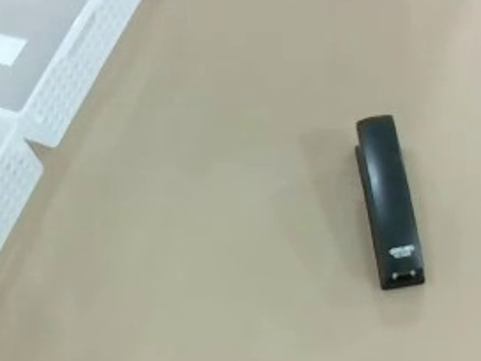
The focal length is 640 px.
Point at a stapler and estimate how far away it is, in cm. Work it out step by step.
Location: (388, 204)
Endpoints: (373, 118), (404, 286)
Size in pixels = √((404 − 373)² + (286 − 118)²) = 171 px
True size ≈ 12.1 cm
Distance = focal length × true size / size in pixels = 640 × 12.1 / 171 = 45.3 cm
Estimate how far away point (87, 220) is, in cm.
54.9
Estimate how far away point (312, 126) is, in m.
0.52
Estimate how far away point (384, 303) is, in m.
0.44
